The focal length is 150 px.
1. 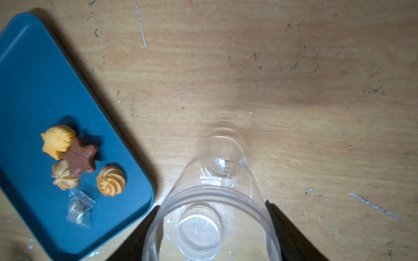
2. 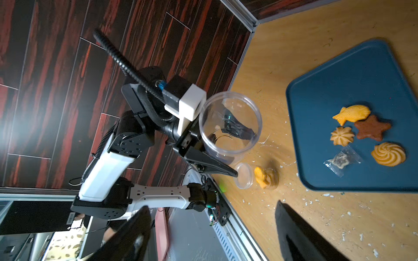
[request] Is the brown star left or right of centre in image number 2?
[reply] right
